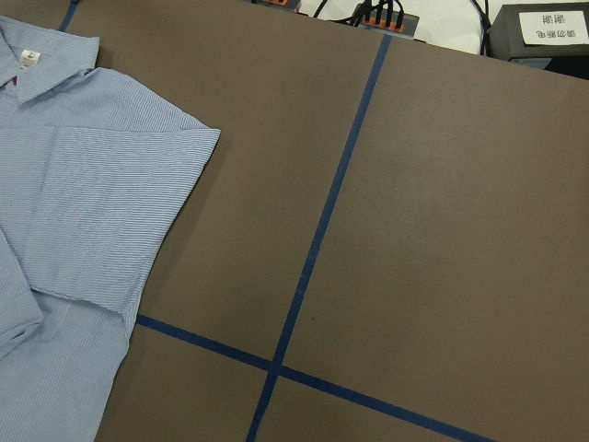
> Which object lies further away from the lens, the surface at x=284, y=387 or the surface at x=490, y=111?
surface at x=490, y=111
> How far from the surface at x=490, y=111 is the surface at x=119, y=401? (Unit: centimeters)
49.5
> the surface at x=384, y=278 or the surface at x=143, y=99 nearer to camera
surface at x=384, y=278
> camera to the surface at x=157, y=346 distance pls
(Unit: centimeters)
43.0
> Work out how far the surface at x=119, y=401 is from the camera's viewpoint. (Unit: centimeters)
41.9
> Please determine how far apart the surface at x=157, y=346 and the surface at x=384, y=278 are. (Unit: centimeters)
24.0
